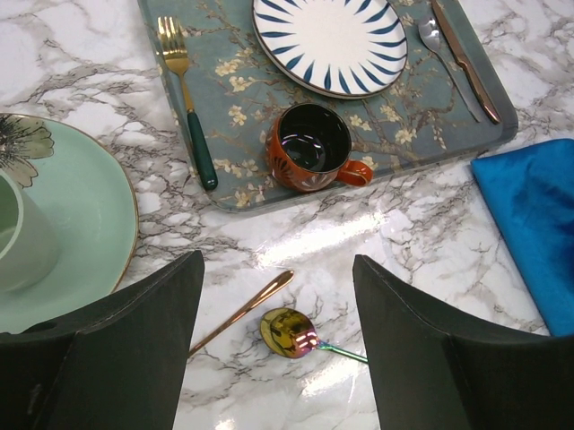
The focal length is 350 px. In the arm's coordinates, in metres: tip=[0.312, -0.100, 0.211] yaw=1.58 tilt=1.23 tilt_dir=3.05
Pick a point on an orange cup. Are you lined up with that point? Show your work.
Orange cup: pixel (308, 143)
Spot straight below the gripper: (227, 306)
Error right in the image ~ 0.072 m
Error up in the image ~ 0.165 m
Image right, in the arm's axes = (cos(yaw), sin(yaw)) = (cos(1.58), sin(1.58)) = (-0.009, 1.000)
Image up, in the arm's axes = (-sin(yaw), cos(yaw)) = (-1.000, -0.009)
Move = error right * image right + error up * image up = 0.072 * (-0.009, 1.000) + 0.165 * (-1.000, -0.009) = (-0.166, 0.071) m
New position = tip + move = (0.312, -0.100) + (-0.166, 0.071) = (0.146, -0.029) m
Length of the move = sqrt((-0.166)**2 + 0.071**2) = 0.181 m
Lined up (within 0.02 m)? 0.181 >= 0.02, so no
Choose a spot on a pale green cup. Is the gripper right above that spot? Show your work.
Pale green cup: pixel (29, 241)
Spot straight below the gripper: (227, 306)
Error right in the image ~ -0.134 m
Error up in the image ~ 0.027 m
Image right, in the arm's axes = (cos(yaw), sin(yaw)) = (cos(1.58), sin(1.58)) = (-0.009, 1.000)
Image up, in the arm's axes = (-sin(yaw), cos(yaw)) = (-1.000, -0.009)
Move = error right * image right + error up * image up = -0.134 * (-0.009, 1.000) + 0.027 * (-1.000, -0.009) = (-0.026, -0.134) m
New position = tip + move = (0.312, -0.100) + (-0.026, -0.134) = (0.286, -0.234) m
Length of the move = sqrt((-0.026)**2 + (-0.134)**2) = 0.136 m
Lined up (within 0.02 m)? 0.136 >= 0.02, so no
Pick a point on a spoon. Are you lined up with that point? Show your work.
Spoon: pixel (288, 331)
Spot straight below the gripper: (227, 306)
Error right in the image ~ 0.049 m
Error up in the image ~ -0.023 m
Image right, in the arm's axes = (cos(yaw), sin(yaw)) = (cos(1.58), sin(1.58)) = (-0.009, 1.000)
Image up, in the arm's axes = (-sin(yaw), cos(yaw)) = (-1.000, -0.009)
Move = error right * image right + error up * image up = 0.049 * (-0.009, 1.000) + (-0.023) * (-1.000, -0.009) = (0.023, 0.049) m
New position = tip + move = (0.312, -0.100) + (0.023, 0.049) = (0.335, -0.051) m
Length of the move = sqrt(0.023**2 + 0.049**2) = 0.054 m
Lined up (within 0.02 m)? 0.054 >= 0.02, so no
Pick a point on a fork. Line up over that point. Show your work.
Fork: pixel (174, 48)
Spot straight below the gripper: (227, 306)
Error right in the image ~ -0.075 m
Error up in the image ~ 0.265 m
Image right, in the arm's axes = (cos(yaw), sin(yaw)) = (cos(1.58), sin(1.58)) = (-0.009, 1.000)
Image up, in the arm's axes = (-sin(yaw), cos(yaw)) = (-1.000, -0.009)
Move = error right * image right + error up * image up = -0.075 * (-0.009, 1.000) + 0.265 * (-1.000, -0.009) = (-0.264, -0.077) m
New position = tip + move = (0.312, -0.100) + (-0.264, -0.077) = (0.048, -0.177) m
Length of the move = sqrt((-0.264)**2 + (-0.077)**2) = 0.275 m
Lined up to begin with (within 0.02 m)? 0.275 >= 0.02, so no
